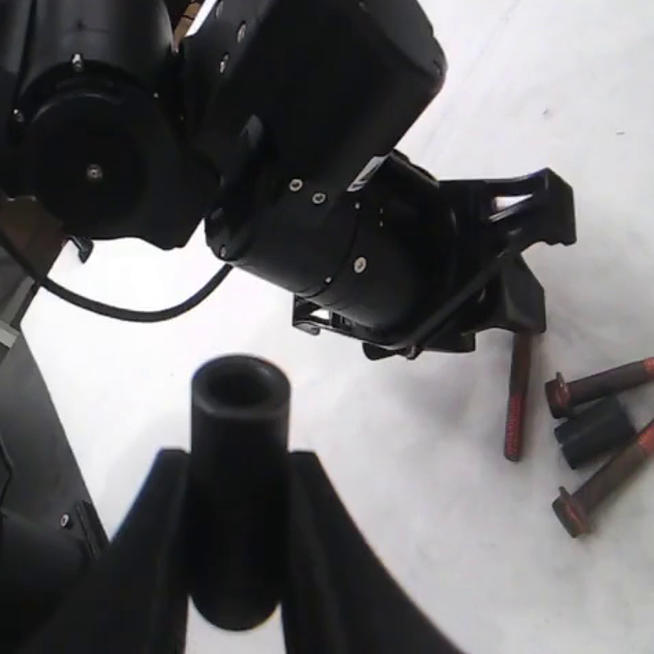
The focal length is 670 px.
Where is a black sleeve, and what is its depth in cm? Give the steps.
Position in the image: (238, 463)
Opposite edges: (188, 492), (288, 493)
Size in the image = sqrt((288 - 188)^2 + (493 - 492)^2) = 100 px
True size: about 1.6 cm
Depth = focal length * true size / size in the image = 670 * 1.6 / 100 = 10.7 cm
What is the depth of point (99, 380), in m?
0.587
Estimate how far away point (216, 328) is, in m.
0.520
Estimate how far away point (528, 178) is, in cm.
24.7
